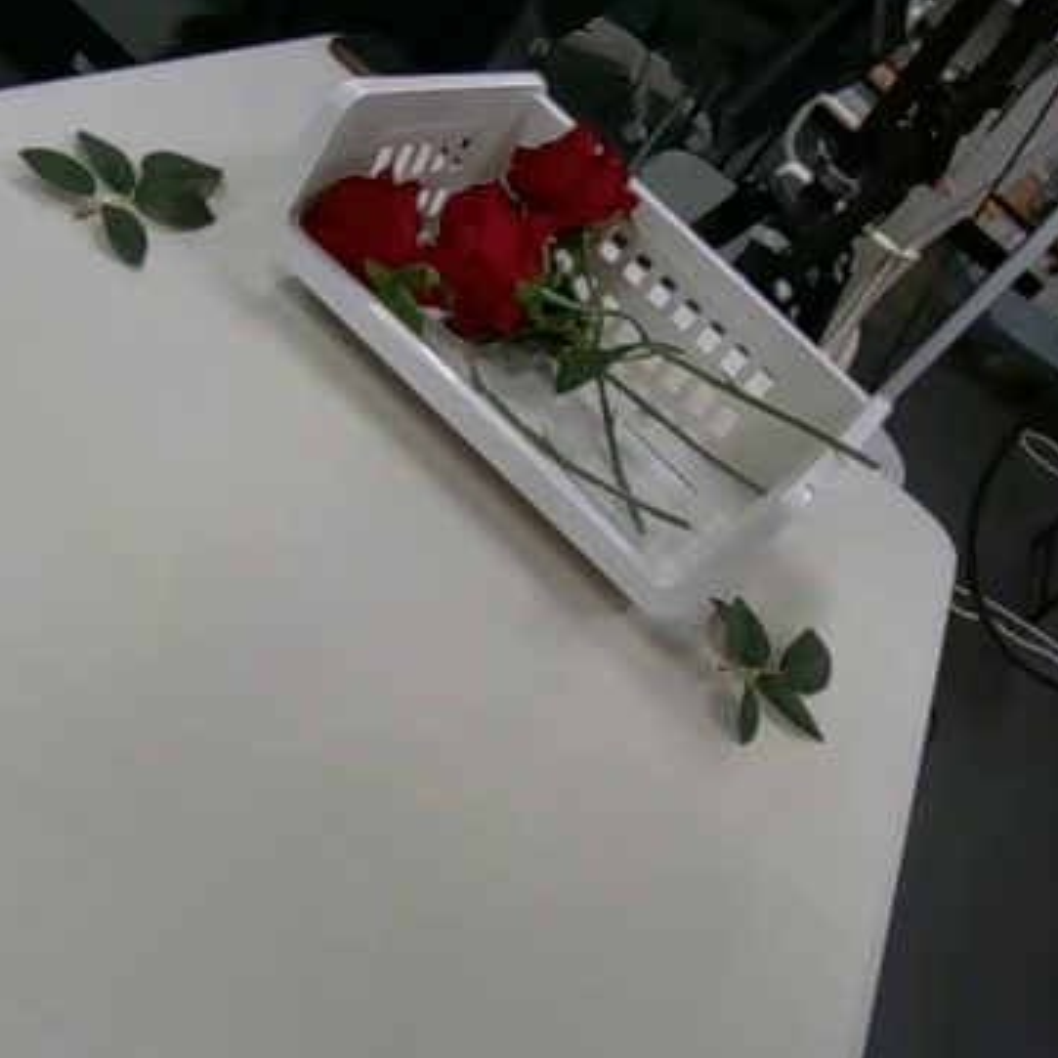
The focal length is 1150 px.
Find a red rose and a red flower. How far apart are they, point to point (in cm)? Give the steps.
Red rose: pixel (572, 183), depth ≈ 76.6 cm
Red flower: pixel (485, 247), depth ≈ 76.8 cm
Offset across the image ≈ 7.3 cm
Depth offset = 76.8 - 76.6 = 0.2 cm
Total distance = sqrt(offset across the image^2 + depth offset^2) = sqrt(7.3^2 + 0.2^2) = 7.3 cm
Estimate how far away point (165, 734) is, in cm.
48.3
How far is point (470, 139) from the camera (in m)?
0.80
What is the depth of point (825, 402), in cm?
82.2
